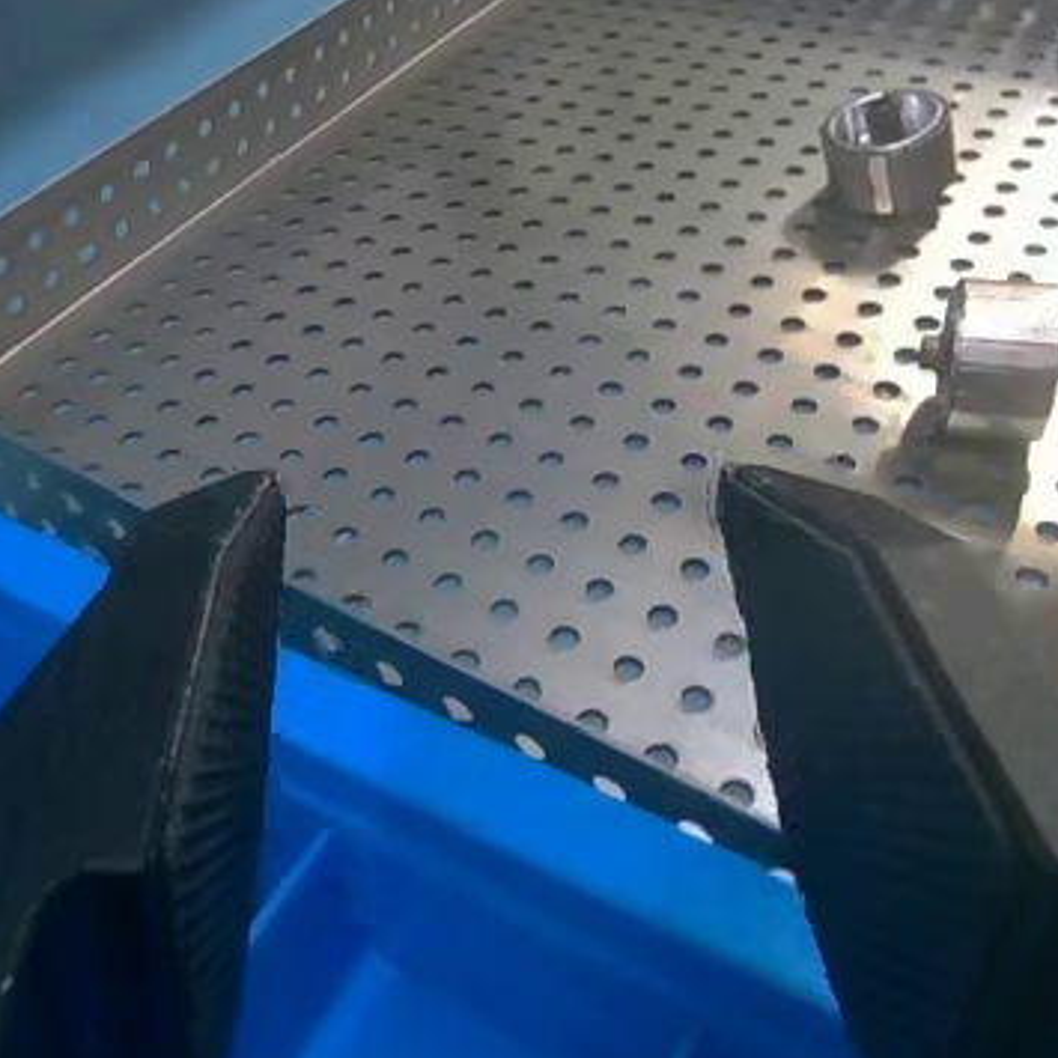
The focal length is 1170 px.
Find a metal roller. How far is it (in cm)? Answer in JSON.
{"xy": [889, 138], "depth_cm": 33.4}
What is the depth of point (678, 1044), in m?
0.146
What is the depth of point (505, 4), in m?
0.501
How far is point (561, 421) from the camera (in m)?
0.290
